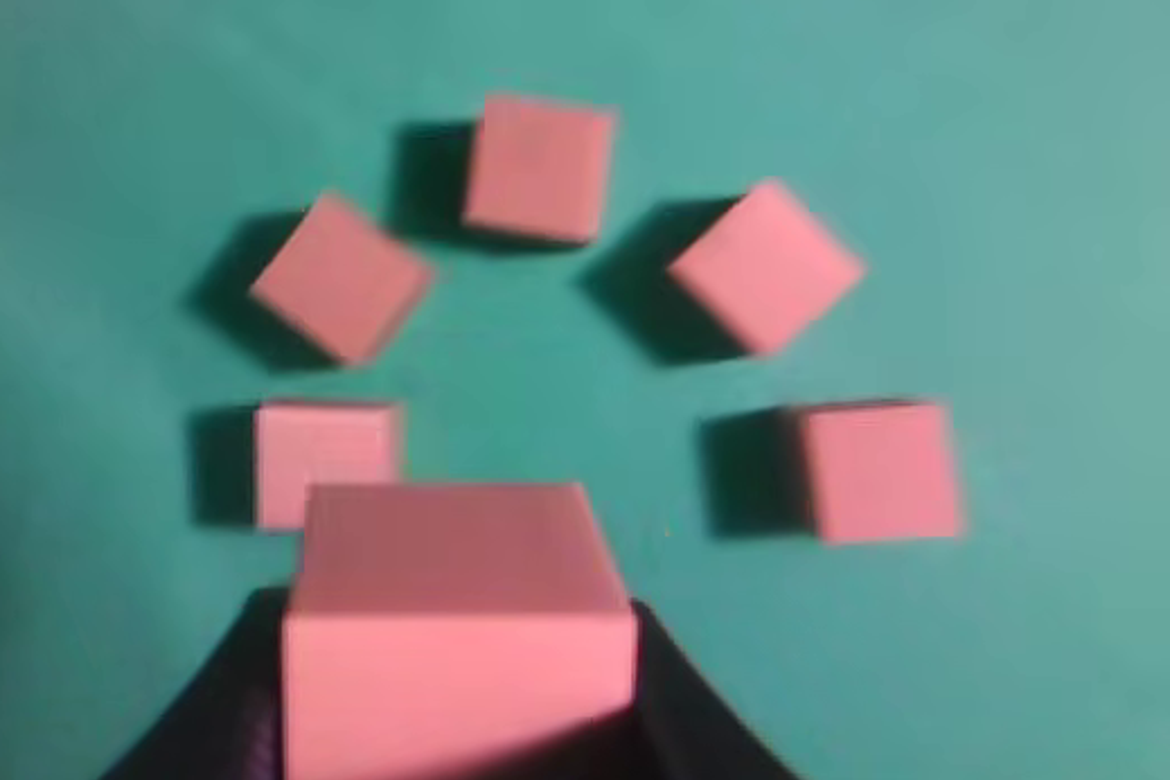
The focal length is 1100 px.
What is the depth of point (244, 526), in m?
0.277
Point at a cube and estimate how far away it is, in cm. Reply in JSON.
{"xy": [767, 269], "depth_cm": 24.8}
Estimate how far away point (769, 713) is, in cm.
26.9
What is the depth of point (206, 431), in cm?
27.9
